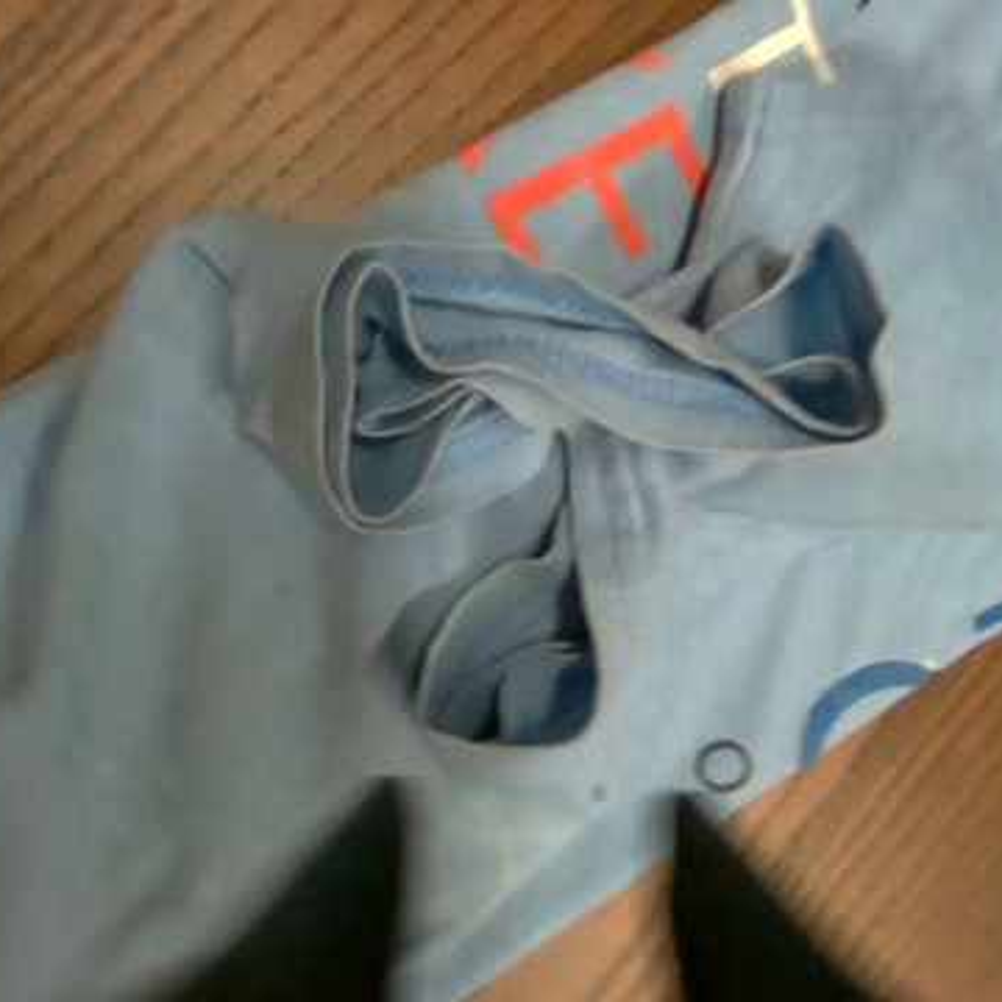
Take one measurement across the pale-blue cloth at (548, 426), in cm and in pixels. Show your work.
Actual span ≈ 18.4 cm
Opposite edges: (408, 186), (760, 789)
Span in the image = √((760 - 408)² + (789 - 186)²) = 698 px
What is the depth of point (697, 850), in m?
0.076
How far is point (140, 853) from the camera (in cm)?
21.3
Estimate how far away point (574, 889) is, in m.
0.244
